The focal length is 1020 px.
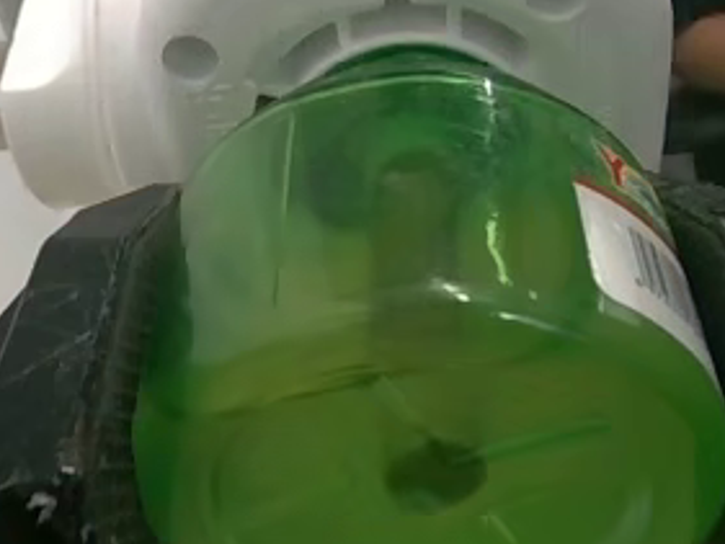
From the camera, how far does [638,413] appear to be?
0.073m

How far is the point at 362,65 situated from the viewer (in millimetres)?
90

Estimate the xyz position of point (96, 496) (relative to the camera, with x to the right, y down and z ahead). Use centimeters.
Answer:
(-1.7, 1.4, 6.5)

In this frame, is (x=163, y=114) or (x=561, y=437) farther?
(x=163, y=114)

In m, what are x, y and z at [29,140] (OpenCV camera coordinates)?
(-0.045, -0.018, 0.135)

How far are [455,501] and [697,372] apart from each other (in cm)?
2.1

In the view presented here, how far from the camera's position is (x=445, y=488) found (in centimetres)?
7.9

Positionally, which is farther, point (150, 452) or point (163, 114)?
point (163, 114)

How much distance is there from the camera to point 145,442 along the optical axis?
7.5cm

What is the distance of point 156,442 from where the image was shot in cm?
7.5

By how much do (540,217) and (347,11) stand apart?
0.033 m

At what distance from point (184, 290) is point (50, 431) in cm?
1.8

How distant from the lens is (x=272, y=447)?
2.94 inches

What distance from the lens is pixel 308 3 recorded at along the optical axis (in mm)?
94

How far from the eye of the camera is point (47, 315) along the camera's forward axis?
73 millimetres

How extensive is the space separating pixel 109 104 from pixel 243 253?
62 mm

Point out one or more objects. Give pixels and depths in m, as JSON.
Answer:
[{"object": "paper label", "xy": [638, 274], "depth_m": 0.074}]
